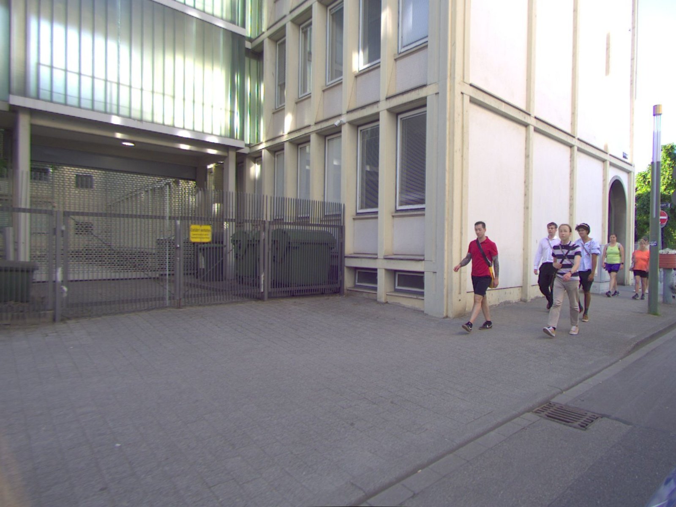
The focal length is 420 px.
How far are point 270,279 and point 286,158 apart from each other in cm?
454

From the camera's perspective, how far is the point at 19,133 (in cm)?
974

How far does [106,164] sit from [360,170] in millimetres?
8393

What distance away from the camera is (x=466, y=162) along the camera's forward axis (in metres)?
7.93

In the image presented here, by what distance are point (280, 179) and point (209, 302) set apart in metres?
5.74

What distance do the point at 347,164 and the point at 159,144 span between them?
5.60 meters

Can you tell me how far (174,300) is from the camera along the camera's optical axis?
7440mm

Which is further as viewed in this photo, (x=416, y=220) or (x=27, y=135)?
(x=27, y=135)

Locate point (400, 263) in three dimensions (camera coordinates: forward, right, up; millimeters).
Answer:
(8639, 1308, -193)

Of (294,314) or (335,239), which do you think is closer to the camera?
(294,314)

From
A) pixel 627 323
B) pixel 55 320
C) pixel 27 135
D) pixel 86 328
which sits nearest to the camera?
pixel 86 328

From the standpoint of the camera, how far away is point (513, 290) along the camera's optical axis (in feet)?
31.1

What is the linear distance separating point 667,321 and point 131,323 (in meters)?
9.56

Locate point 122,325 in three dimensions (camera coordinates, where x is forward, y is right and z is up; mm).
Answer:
(6229, -3099, -999)

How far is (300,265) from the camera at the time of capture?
30.1 ft

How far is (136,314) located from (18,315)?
1.48 m

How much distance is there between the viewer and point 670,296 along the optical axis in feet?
33.8

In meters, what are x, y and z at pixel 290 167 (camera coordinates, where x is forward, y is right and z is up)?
(12.00, -1.33, 2.35)

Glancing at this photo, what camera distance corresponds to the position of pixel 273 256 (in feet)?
28.6

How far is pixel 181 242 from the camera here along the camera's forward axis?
7475 millimetres

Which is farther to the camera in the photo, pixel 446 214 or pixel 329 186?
pixel 329 186

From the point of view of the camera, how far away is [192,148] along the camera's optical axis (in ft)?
40.4

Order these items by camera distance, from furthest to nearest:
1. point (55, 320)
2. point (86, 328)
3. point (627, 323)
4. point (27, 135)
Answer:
point (27, 135) > point (627, 323) > point (55, 320) > point (86, 328)
